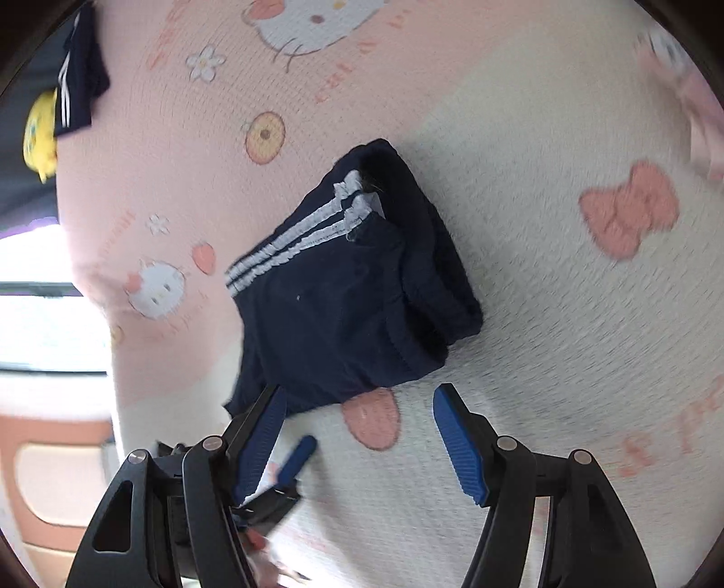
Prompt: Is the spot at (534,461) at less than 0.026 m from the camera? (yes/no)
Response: no

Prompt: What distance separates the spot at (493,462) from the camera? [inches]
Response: around 2.5 in

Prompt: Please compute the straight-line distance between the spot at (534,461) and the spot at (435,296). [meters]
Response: around 0.080 m

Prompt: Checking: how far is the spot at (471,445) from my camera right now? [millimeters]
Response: around 71 mm

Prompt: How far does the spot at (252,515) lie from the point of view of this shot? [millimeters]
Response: around 150 mm

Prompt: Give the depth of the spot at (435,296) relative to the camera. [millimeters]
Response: around 120 mm

